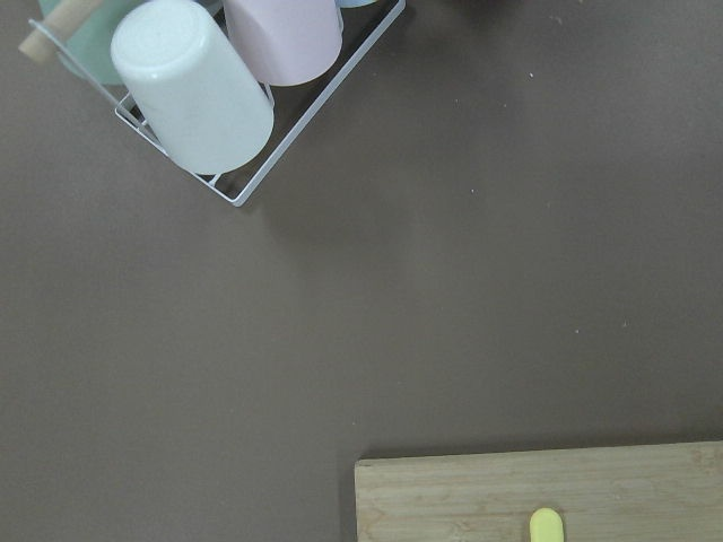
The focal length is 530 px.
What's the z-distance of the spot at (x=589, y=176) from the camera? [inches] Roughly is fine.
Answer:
16 inches
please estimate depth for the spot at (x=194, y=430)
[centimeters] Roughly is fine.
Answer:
39 centimeters
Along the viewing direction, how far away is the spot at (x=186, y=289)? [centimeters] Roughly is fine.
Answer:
41 centimeters
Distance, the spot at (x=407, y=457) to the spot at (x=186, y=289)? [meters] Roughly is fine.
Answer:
0.21 meters
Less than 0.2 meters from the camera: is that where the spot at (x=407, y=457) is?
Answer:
no
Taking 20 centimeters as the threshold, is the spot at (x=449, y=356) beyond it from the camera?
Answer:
yes
